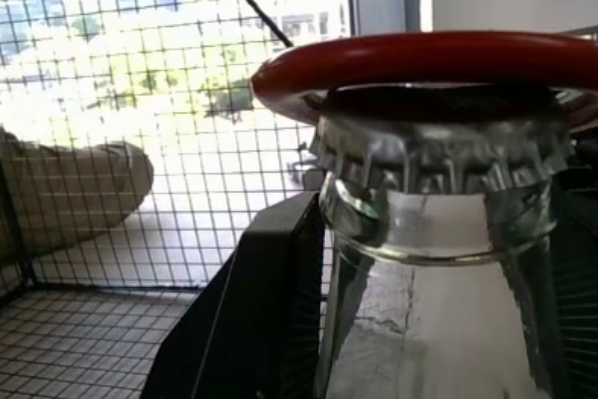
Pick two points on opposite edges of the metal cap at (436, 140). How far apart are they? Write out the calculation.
Real size ~ 3.2 cm
Opposite edges: (313, 142), (568, 138)
Size in pixels = sqrt((568 - 313)**2 + (142 - 138)**2) = 255 px
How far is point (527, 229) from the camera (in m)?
0.075
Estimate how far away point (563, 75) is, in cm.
6.1
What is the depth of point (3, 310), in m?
0.387
